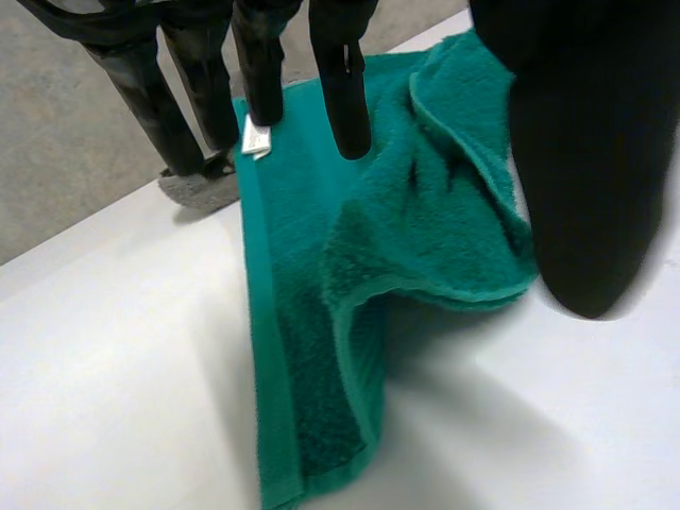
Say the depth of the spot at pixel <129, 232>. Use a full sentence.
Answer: Relative to the camera, the spot at pixel <129, 232> sits at a depth of 0.458 meters.
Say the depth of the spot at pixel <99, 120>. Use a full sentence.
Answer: Relative to the camera, the spot at pixel <99, 120> sits at a depth of 0.558 meters.
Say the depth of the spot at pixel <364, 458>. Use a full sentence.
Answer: Relative to the camera, the spot at pixel <364, 458> sits at a depth of 0.154 meters.
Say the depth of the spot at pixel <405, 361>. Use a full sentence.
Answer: Relative to the camera, the spot at pixel <405, 361> sits at a depth of 0.183 meters.
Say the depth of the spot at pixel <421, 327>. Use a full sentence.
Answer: Relative to the camera, the spot at pixel <421, 327> sits at a depth of 0.193 meters.
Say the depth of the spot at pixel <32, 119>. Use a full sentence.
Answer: Relative to the camera, the spot at pixel <32, 119> sits at a depth of 0.524 meters.
